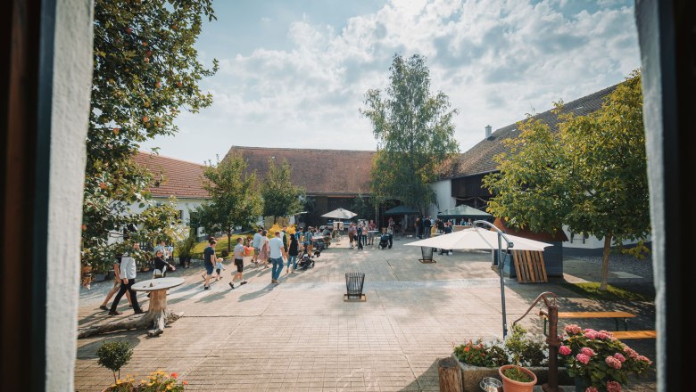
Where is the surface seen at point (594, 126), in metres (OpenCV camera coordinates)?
(6.96, -1.95, 8.48)

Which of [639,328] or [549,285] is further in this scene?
[549,285]

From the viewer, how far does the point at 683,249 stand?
861 mm

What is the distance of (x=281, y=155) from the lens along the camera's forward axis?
3291 centimetres

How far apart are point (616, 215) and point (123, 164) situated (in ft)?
36.8

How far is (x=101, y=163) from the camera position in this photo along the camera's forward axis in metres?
4.36

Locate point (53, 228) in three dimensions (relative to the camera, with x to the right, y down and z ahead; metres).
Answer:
(-1.00, 0.11, 1.02)

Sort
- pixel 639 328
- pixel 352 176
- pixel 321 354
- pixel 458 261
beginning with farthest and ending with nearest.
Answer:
1. pixel 352 176
2. pixel 458 261
3. pixel 639 328
4. pixel 321 354

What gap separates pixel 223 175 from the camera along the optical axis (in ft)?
54.7

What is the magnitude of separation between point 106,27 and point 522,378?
7636 millimetres

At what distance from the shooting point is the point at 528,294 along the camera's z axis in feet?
32.3

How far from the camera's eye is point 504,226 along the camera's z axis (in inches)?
474

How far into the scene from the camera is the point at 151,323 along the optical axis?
739 cm

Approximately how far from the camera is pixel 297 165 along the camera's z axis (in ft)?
106

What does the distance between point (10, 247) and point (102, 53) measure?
165 inches

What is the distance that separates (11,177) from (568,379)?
672 cm

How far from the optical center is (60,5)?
1062 millimetres

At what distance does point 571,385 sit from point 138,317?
9.29 metres

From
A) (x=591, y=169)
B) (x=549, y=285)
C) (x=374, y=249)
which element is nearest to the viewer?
(x=591, y=169)

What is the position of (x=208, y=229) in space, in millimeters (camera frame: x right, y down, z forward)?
(-7578, 1816, 16312)

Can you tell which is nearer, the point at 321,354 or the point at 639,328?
the point at 321,354

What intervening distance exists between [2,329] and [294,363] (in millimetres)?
5532

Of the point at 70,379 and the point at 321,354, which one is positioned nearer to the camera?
the point at 70,379
